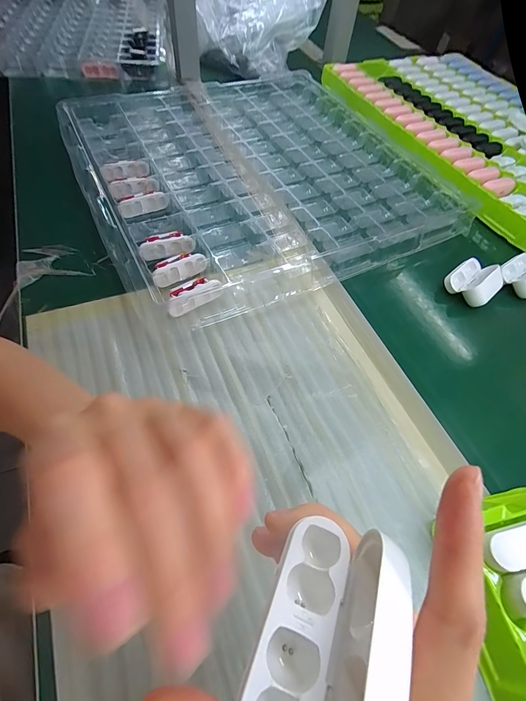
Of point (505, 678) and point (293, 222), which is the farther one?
point (293, 222)

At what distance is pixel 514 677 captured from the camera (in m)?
0.203

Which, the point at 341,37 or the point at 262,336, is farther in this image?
the point at 341,37

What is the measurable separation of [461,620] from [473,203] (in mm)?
502

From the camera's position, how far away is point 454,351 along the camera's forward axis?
367 millimetres

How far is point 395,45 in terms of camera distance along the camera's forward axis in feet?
3.211

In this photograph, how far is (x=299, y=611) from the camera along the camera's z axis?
105 millimetres

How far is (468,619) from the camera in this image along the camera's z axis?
0.093 m

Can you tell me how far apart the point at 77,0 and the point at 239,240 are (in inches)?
39.80

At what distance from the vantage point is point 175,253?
39.0cm

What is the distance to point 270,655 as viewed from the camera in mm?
102

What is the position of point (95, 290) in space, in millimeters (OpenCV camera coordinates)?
(-182, -65, 366)

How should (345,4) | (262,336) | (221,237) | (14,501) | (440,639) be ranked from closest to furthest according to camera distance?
1. (440,639)
2. (262,336)
3. (221,237)
4. (345,4)
5. (14,501)

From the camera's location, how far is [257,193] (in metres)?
0.497

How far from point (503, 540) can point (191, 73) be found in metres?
0.907

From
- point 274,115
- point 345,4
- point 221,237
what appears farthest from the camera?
point 345,4

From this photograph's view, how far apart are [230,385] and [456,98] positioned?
0.775 m

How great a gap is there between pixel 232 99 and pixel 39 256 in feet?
1.573

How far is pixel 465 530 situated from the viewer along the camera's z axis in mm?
98

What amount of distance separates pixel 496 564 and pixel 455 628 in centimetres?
17.1

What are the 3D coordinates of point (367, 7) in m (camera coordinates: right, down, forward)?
(0.532, -1.746, 1.710)

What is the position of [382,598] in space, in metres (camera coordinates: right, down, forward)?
(0.034, 0.072, 0.097)

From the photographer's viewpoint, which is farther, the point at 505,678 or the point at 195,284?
the point at 195,284
